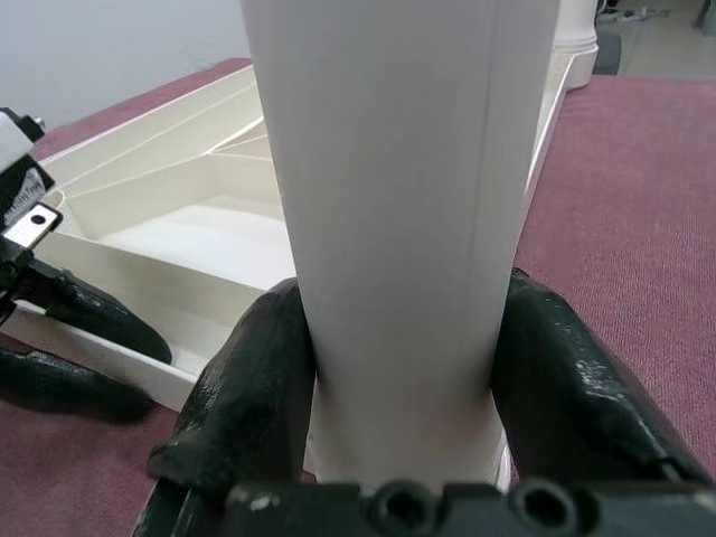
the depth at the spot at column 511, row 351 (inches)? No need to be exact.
3 inches
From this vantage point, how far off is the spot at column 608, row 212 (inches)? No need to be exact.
11 inches
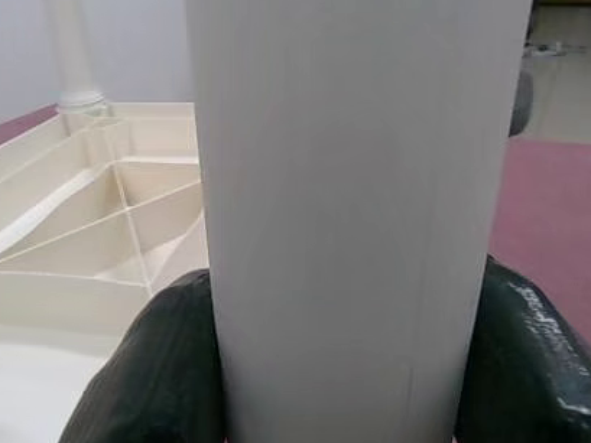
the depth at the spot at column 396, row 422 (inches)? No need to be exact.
3 inches
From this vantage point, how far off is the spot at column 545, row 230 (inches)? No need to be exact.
16 inches
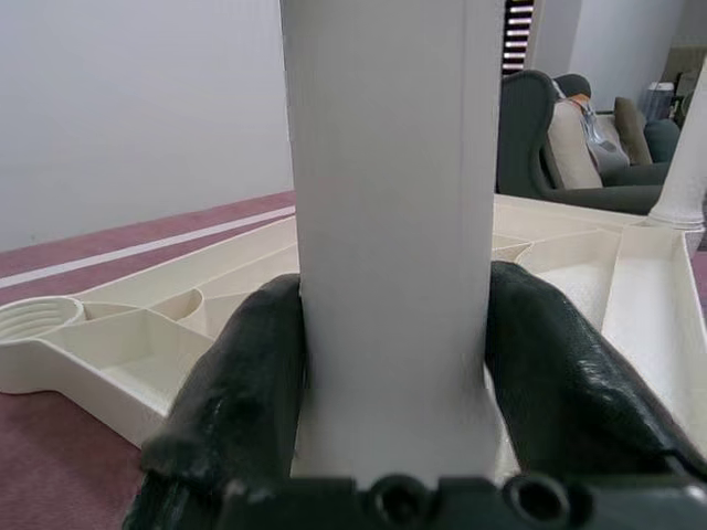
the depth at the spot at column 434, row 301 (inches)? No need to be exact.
3 inches
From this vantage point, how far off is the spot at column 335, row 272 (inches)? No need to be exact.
3 inches
